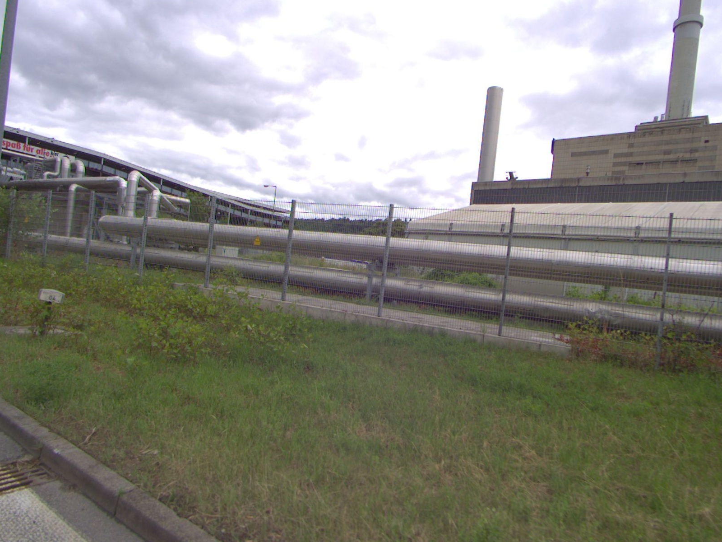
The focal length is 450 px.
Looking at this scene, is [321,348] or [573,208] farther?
[573,208]

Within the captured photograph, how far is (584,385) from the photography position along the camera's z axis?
5.82 meters

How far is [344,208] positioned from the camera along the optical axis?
32.2 ft

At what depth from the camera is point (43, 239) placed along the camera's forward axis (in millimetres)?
15532

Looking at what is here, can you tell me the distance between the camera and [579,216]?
29.3 meters

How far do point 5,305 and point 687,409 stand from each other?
10020 mm

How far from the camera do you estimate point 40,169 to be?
194 feet

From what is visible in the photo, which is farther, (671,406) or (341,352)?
(341,352)

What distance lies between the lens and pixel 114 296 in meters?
10.6

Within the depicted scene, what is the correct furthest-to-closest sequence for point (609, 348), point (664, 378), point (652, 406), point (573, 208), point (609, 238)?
1. point (573, 208)
2. point (609, 238)
3. point (609, 348)
4. point (664, 378)
5. point (652, 406)

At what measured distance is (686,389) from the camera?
5853 millimetres

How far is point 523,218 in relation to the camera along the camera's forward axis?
31111mm

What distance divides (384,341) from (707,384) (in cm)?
485

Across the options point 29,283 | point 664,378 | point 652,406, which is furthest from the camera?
point 29,283

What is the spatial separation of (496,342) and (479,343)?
0.32 m

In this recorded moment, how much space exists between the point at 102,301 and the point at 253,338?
4.91 meters

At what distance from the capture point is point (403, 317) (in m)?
9.77

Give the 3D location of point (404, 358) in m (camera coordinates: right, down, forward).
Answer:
(0.69, 1.34, 7.01)

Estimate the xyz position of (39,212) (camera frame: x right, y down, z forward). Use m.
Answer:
(-11.90, -2.09, 17.45)

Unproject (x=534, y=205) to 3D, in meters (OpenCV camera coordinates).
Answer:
(15.03, -5.49, 37.79)

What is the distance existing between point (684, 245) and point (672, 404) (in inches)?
843

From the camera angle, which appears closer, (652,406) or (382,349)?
(652,406)

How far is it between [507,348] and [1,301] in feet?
30.1
